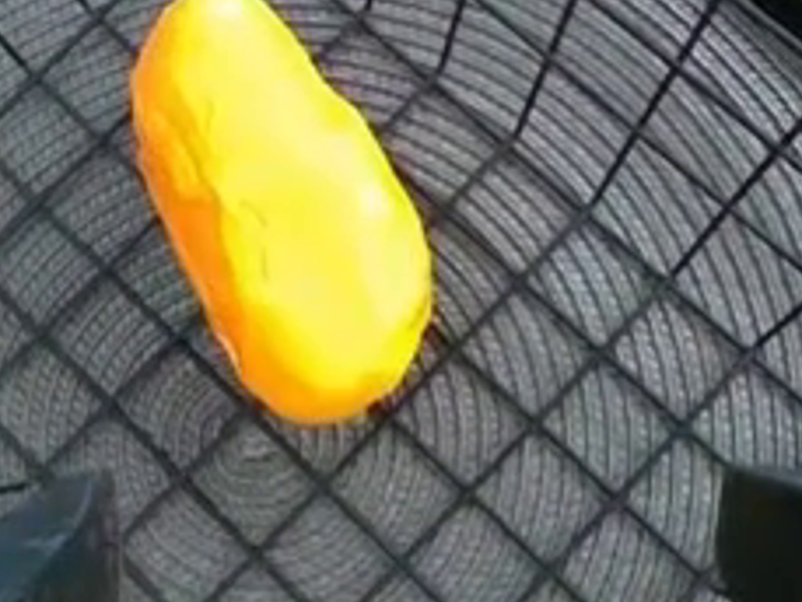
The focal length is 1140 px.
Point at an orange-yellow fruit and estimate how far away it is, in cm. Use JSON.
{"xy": [285, 211], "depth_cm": 26.1}
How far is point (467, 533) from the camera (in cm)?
29.6
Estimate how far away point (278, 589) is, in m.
0.297
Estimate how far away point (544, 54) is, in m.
0.287
